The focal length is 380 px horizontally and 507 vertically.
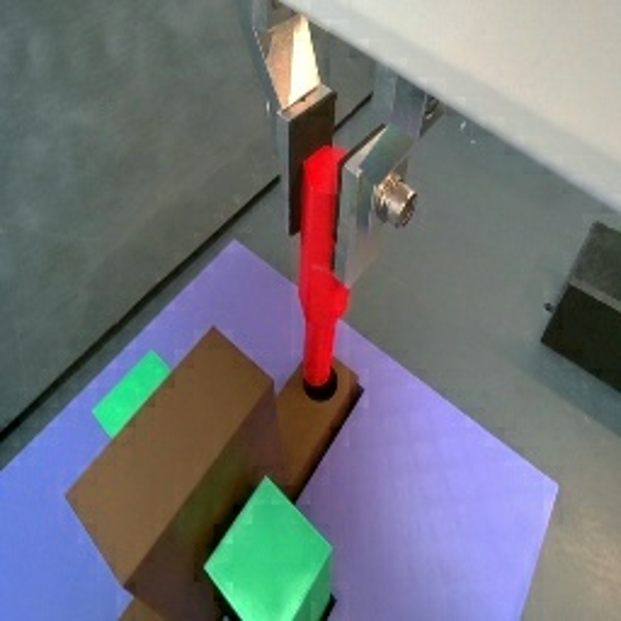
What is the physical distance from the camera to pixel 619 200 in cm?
5.9

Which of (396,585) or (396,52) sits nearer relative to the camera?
(396,52)

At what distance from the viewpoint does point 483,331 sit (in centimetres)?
29.9

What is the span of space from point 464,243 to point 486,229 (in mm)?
29

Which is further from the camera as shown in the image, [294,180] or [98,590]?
[98,590]

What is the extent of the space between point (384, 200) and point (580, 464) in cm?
22.8

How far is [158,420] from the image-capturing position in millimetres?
120

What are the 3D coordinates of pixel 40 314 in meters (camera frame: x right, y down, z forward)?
(-0.200, 0.001, 0.286)

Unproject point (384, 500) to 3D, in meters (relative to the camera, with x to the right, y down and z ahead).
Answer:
(0.039, 0.068, 0.183)

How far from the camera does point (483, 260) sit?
338mm

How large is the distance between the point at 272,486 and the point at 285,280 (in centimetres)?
14.2

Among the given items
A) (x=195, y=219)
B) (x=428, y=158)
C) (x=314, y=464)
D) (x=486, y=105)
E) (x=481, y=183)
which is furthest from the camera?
(x=428, y=158)

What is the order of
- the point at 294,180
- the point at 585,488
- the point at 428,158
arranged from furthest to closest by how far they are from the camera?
the point at 428,158, the point at 585,488, the point at 294,180

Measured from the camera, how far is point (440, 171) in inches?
16.13

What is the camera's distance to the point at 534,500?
180mm

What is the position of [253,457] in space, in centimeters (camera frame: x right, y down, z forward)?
(-1.7, 3.8, 13.3)

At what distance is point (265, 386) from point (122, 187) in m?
0.261

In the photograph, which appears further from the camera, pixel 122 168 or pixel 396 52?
pixel 122 168

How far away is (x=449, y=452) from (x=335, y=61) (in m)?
0.388

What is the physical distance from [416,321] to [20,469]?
27.0 centimetres

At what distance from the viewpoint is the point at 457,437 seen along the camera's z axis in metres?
0.198

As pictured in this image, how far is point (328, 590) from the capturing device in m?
0.152

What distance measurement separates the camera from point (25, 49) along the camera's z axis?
290mm
